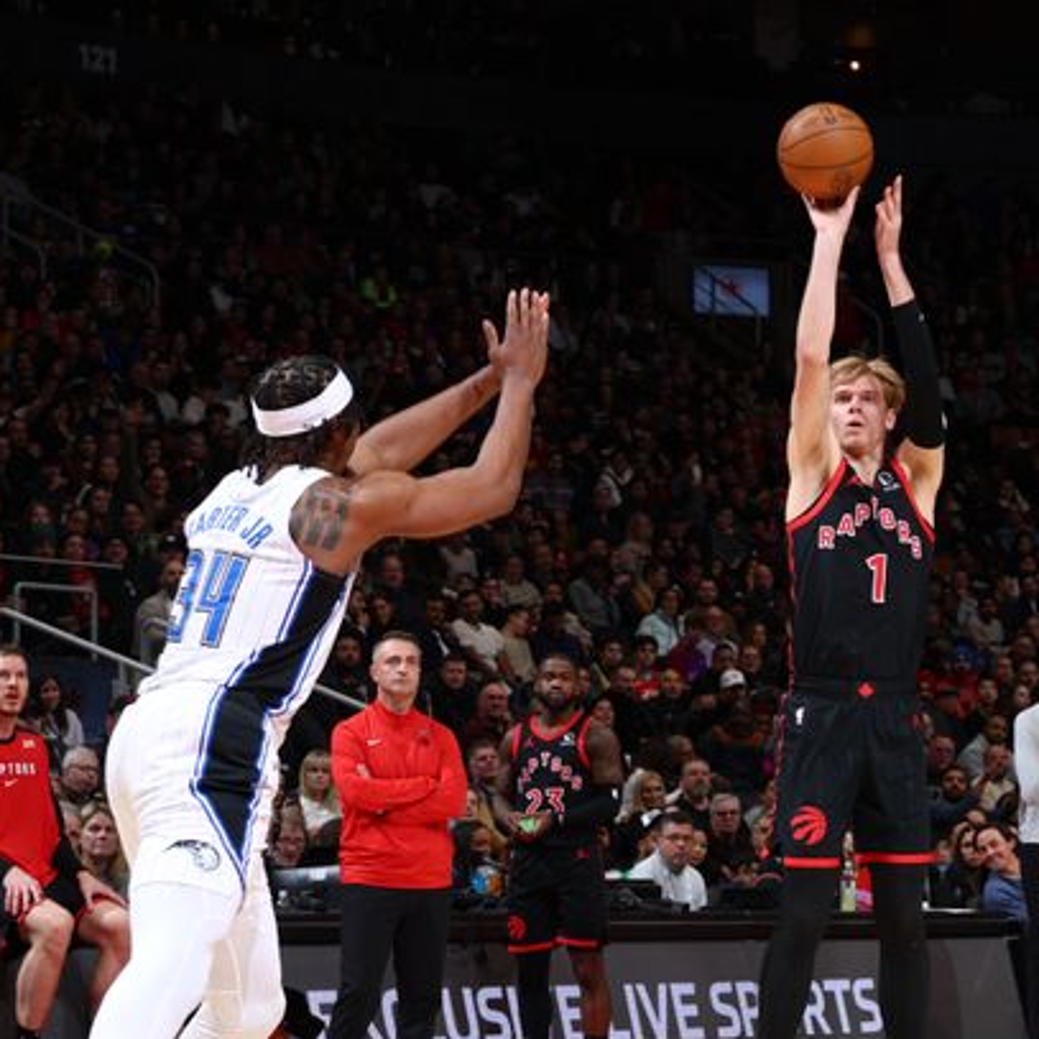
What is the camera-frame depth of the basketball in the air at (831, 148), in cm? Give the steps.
Edge pixels: (825, 102), (825, 209)
Real size across the view ≈ 30.8 cm
Size in the image = 209 - 102 = 107 px
Focal length ≈ 2750 px
Depth = focal length * real size / size in the image = 2750 * 30.8 / 107 = 791.6 cm
